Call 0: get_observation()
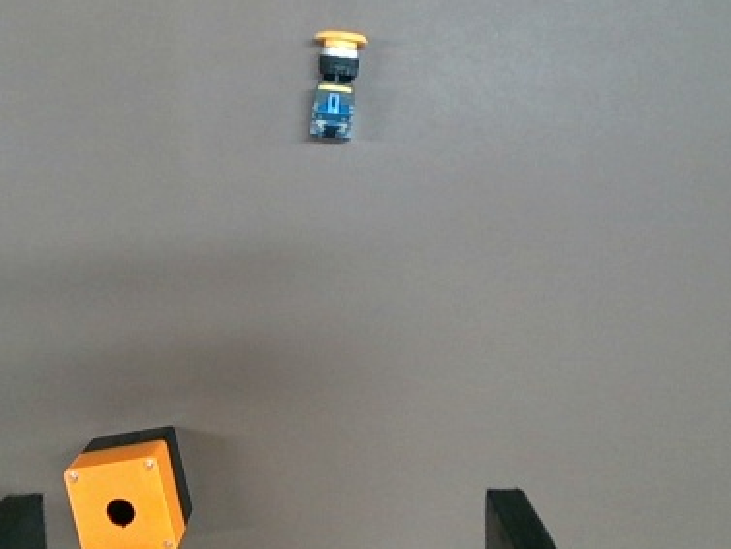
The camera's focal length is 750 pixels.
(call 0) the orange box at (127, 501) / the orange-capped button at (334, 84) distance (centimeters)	35
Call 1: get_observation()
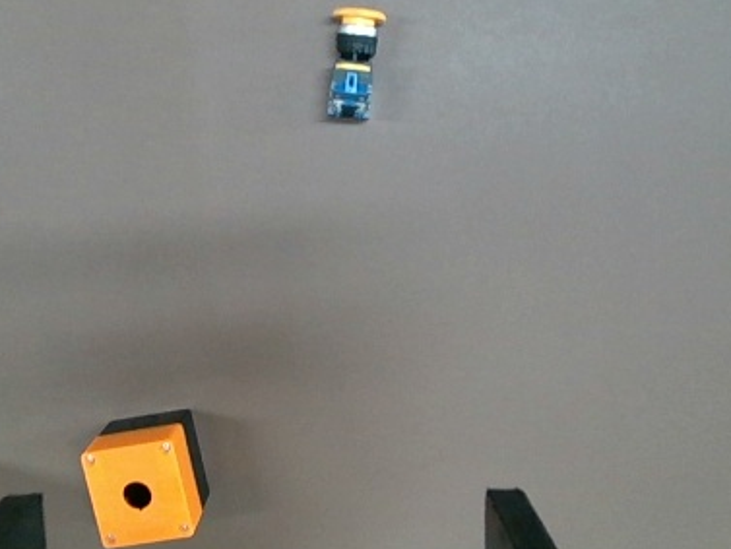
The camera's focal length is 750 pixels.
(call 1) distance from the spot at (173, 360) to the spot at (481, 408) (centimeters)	25
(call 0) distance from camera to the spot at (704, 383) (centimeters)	61
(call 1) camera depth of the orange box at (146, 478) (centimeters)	55
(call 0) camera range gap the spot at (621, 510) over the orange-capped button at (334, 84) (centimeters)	9
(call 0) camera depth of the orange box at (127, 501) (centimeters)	57
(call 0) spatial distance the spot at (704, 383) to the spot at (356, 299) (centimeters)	28
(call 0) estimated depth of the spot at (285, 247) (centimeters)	59
